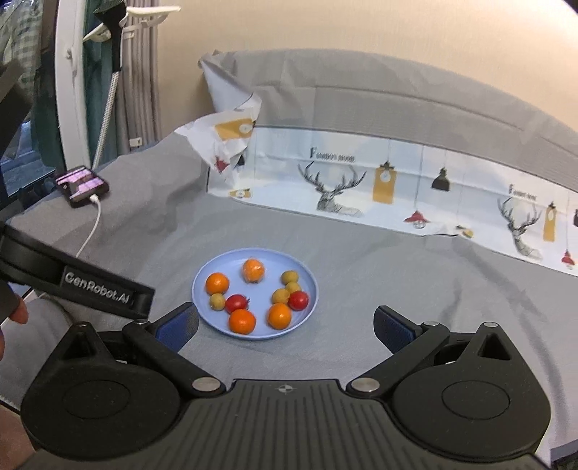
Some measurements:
**Seen from behind a backlit sign showing this photo, does the orange-yellow fruit at (x=280, y=313) appear to the left or right of the phone?**
Left

**Suppose another picture is butted against this photo's right edge. Is the phone nearer that shared border than the opposite edge?**
No

**If you swept your eyes up from the bottom edge of the picture, which of the phone or the orange-yellow fruit at (x=280, y=313) would you come to first?**
The orange-yellow fruit

